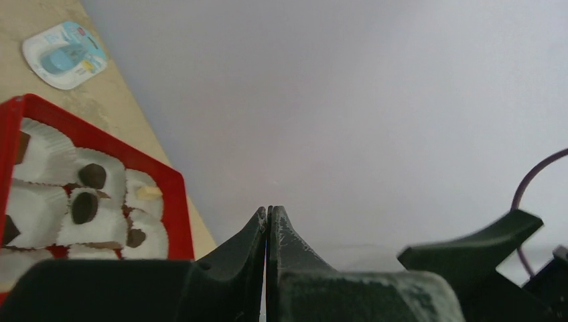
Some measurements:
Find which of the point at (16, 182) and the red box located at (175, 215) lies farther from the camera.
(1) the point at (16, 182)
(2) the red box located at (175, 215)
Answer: 2
